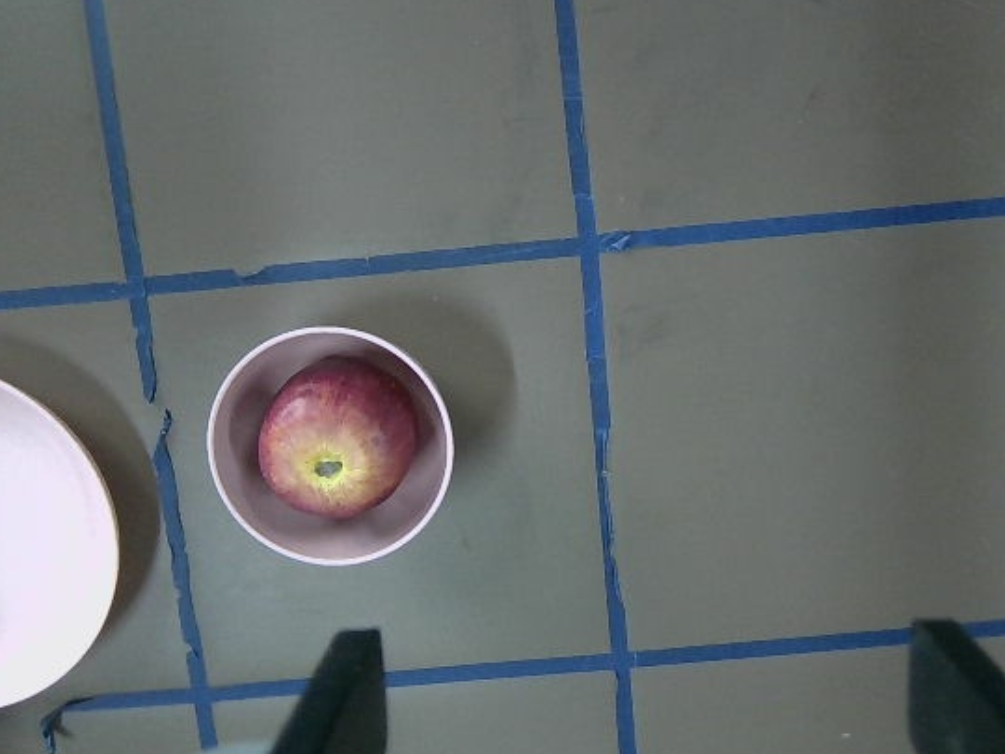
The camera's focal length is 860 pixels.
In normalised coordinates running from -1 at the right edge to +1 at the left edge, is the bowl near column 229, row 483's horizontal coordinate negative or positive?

Positive.

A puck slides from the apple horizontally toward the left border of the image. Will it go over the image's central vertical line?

No.

